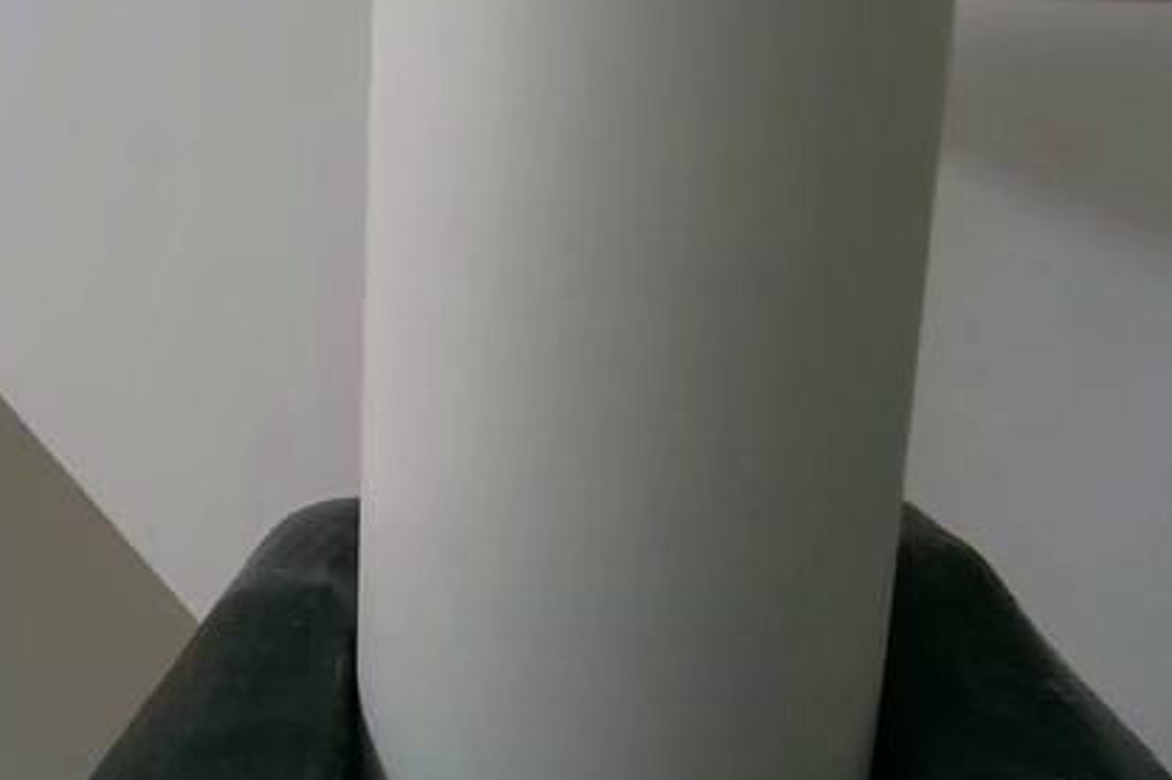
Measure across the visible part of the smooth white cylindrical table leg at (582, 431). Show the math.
True size ≈ 3.0 cm
Edge pixels: (364, 425), (902, 440)
Size in pixels = √((902 − 364)² + (440 − 425)²) = 538 px
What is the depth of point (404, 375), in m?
0.063
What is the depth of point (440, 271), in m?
0.060
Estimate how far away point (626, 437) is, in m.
0.057
